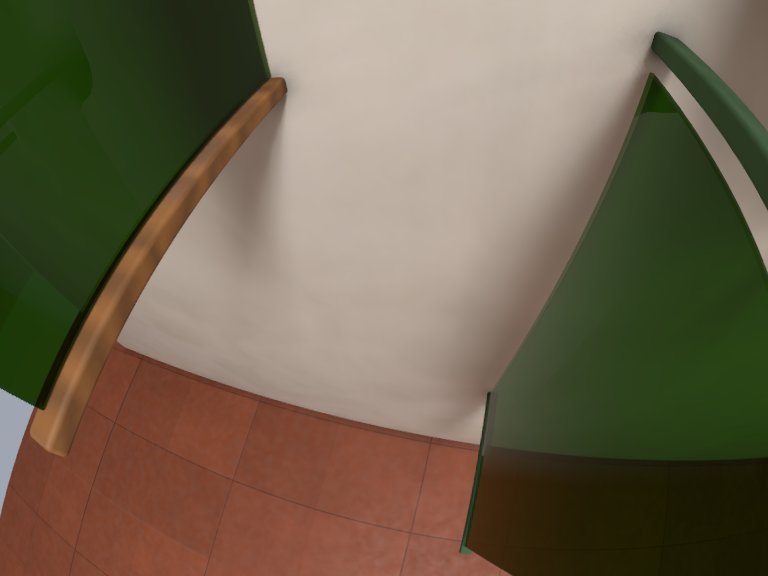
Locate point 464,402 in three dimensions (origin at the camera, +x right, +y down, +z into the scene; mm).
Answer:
(256, 364, 1131)

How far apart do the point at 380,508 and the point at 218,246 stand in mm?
1399

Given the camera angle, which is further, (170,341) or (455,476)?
(455,476)

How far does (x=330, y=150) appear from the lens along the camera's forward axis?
17.34 inches

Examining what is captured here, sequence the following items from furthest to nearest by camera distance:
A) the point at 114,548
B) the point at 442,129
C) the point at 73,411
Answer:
the point at 114,548 → the point at 442,129 → the point at 73,411

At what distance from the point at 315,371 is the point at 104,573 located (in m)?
1.879

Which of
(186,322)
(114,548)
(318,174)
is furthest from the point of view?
(114,548)

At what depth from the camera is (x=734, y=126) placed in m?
0.135

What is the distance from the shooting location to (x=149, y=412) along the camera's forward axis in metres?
1.789

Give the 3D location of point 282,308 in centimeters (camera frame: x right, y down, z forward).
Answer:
(-23.9, 4.8, 85.7)

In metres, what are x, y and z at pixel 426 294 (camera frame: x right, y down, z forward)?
(0.076, 0.012, 0.662)

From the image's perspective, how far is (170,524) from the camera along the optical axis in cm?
143.8

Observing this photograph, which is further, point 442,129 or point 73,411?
point 442,129

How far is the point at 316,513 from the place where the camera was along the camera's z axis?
1501 millimetres

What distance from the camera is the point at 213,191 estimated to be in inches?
21.80

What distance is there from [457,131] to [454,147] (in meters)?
0.022

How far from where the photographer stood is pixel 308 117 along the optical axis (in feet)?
1.324

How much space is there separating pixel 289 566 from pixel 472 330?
1486 mm

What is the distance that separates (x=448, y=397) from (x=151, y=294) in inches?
39.45

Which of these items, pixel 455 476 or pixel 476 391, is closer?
pixel 476 391

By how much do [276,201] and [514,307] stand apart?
17.19 inches

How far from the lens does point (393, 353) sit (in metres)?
0.921

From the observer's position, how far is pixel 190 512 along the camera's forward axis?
4.868 ft
